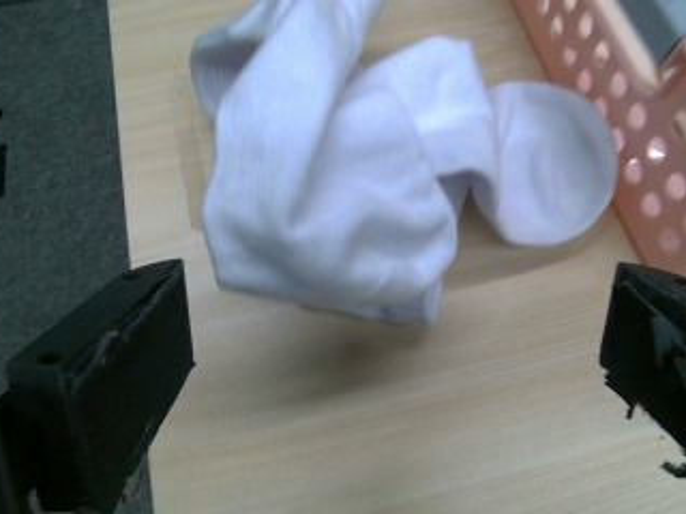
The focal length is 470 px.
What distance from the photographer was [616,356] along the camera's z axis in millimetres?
89

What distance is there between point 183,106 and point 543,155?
168 millimetres

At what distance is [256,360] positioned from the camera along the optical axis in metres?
0.18

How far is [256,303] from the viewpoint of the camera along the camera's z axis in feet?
0.63

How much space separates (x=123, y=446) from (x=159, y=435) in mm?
119

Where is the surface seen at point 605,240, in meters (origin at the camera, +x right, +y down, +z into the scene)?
(0.112, -0.007, 0.195)

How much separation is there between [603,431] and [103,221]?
37.70 inches

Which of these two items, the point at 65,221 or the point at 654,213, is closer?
the point at 654,213

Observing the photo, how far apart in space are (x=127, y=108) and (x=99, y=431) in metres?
0.20

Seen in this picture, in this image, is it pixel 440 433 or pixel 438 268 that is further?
pixel 440 433

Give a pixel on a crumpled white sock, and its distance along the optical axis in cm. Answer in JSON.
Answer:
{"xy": [371, 183], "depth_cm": 13.9}

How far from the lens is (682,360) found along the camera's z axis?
0.07 meters

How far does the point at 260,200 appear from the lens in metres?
0.12

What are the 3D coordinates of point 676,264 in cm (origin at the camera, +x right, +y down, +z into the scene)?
(12.4, 0.3, 16.9)

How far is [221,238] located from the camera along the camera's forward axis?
0.409 ft

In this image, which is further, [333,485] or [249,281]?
[333,485]

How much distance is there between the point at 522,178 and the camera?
0.653ft

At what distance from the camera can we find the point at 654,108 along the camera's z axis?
159 mm
